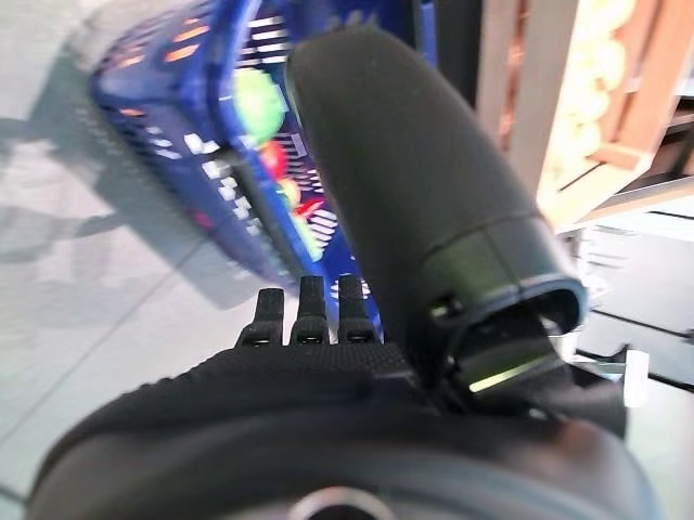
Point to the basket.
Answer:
(185, 142)

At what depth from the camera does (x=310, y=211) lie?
616 mm

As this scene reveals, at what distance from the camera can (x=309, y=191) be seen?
621 millimetres
